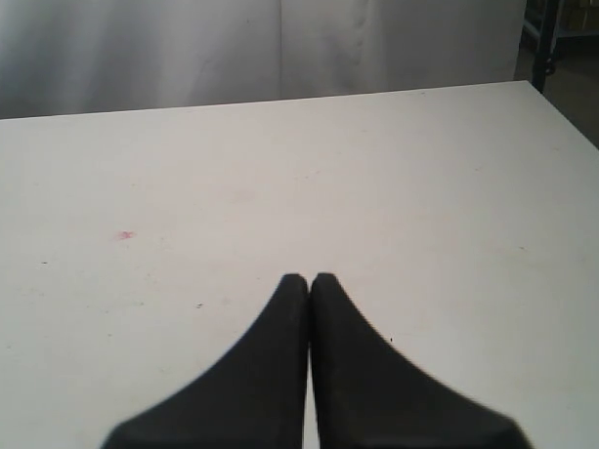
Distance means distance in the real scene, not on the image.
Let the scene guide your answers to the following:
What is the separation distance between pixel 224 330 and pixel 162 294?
6.7 cm

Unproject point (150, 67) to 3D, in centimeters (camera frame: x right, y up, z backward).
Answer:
(-25.1, 26.6, -80.9)

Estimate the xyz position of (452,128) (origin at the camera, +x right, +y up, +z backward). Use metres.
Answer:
(0.181, 0.114, -0.567)

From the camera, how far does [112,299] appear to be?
1.260 ft

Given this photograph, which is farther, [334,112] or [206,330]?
[334,112]

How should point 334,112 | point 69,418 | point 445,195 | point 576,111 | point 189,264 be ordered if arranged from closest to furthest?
point 69,418
point 189,264
point 445,195
point 334,112
point 576,111

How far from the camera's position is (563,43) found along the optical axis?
2.887 metres

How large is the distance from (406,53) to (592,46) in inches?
107.85

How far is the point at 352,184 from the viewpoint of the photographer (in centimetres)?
48.7

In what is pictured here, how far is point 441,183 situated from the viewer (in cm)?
47.6

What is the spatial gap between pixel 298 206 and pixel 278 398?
403 mm

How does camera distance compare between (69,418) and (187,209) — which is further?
(187,209)

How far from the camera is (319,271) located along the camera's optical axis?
391 mm

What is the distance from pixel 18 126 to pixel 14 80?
0.732 ft

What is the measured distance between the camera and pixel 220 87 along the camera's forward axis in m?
0.815

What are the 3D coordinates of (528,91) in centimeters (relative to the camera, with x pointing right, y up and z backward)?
(30.2, 17.6, -63.3)

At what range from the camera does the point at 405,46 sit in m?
0.774

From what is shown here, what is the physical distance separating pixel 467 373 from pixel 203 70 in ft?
2.176

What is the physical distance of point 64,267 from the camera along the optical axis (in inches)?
16.45

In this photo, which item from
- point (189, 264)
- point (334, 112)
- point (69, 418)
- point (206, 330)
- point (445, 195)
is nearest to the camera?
point (69, 418)

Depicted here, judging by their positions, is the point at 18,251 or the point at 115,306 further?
the point at 18,251

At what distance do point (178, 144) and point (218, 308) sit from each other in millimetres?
287

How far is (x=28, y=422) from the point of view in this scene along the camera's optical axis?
11.98 inches
